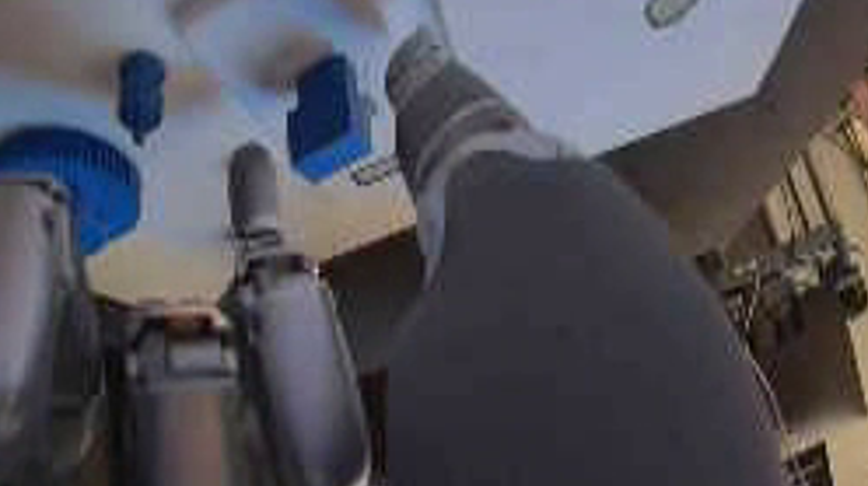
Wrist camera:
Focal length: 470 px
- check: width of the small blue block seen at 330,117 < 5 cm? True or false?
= True.
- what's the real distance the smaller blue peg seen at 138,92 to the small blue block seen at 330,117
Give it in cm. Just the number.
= 5.7
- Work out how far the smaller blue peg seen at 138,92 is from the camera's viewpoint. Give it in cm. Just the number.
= 12.4
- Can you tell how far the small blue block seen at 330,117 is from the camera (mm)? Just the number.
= 130
